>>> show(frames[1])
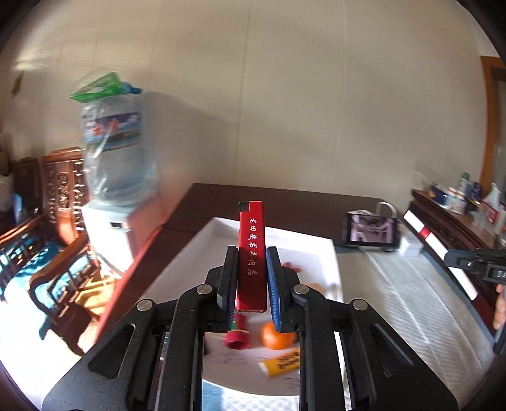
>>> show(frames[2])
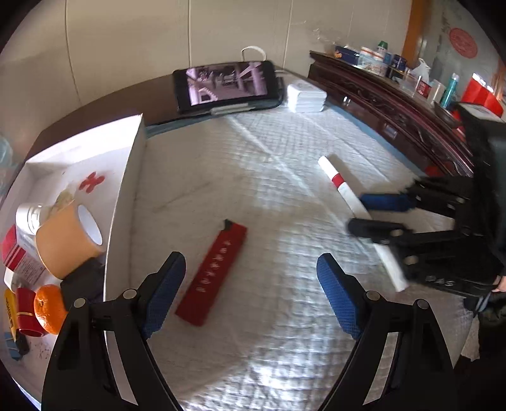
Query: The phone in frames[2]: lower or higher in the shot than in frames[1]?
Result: higher
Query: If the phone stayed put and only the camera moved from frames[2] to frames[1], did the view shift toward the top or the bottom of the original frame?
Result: the top
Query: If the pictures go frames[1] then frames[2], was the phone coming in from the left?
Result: no
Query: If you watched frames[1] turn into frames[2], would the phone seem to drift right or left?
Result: left
